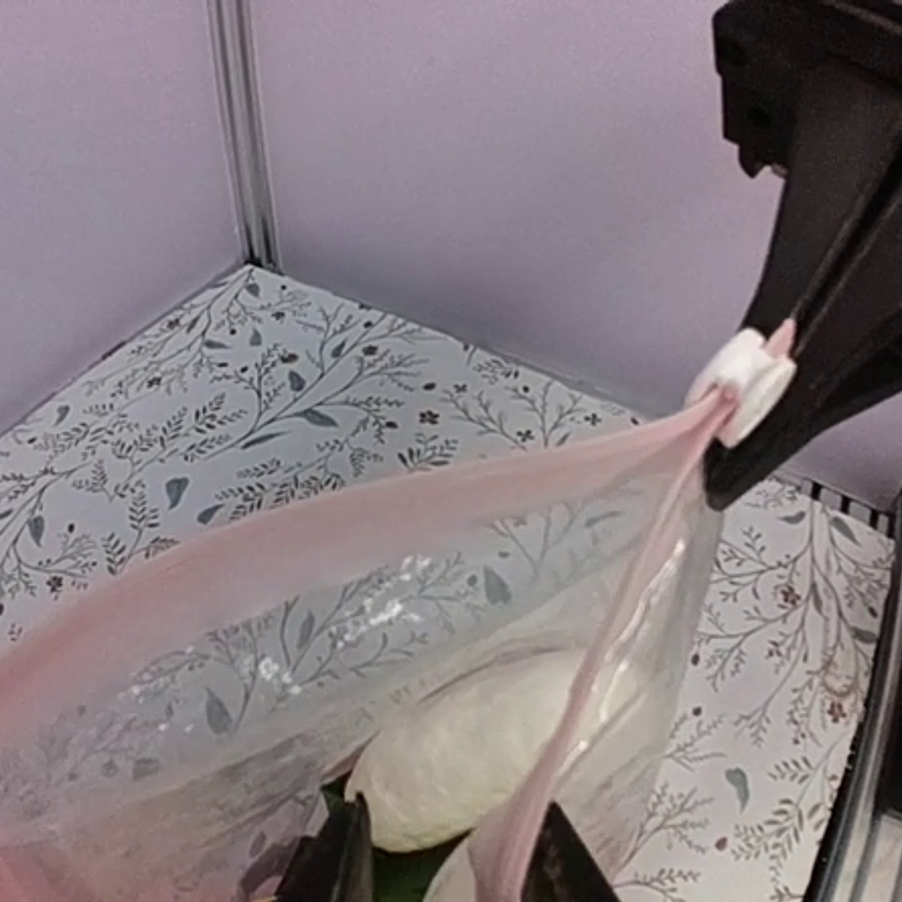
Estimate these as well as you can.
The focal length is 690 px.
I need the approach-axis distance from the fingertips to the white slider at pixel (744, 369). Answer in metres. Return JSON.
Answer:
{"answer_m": 0.028}
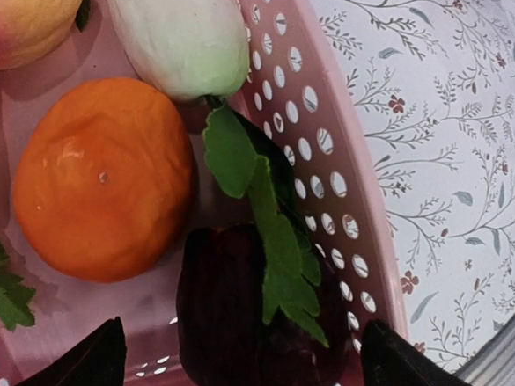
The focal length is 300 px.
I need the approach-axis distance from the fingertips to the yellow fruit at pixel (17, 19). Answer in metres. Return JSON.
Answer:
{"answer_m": 0.047}
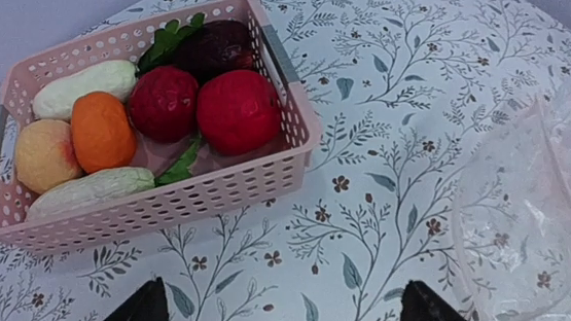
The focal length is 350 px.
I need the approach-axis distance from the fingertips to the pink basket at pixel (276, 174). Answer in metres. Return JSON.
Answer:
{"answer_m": 0.163}
